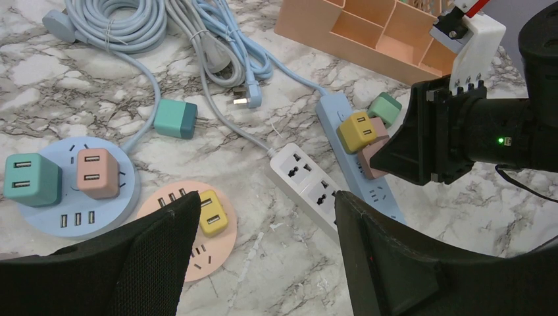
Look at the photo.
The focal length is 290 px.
<question>Of the teal plug at [33, 174] and the white power strip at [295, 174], is the teal plug at [33, 174] the one that isn't nearer the camera?</question>
<answer>no</answer>
<question>A person faces the camera. To push the teal plug at [33, 174] toward the white power strip, which way should they slide it, their right or left?</question>
<answer>left</answer>
<question>Suppose the teal plug at [33, 174] got nudged directly away from the white power strip. Would it move to the right or left in the image?</question>
<answer>left</answer>
<question>Suppose a sound pulse were emitted from the camera. Which would it hit later, the teal plug at [33, 174] or the white power strip?</question>
<answer>the white power strip</answer>
<question>Should a hand pushing the yellow plug at [214, 222] toward the gripper rest on its left side, camera's view?</question>
<answer>yes</answer>
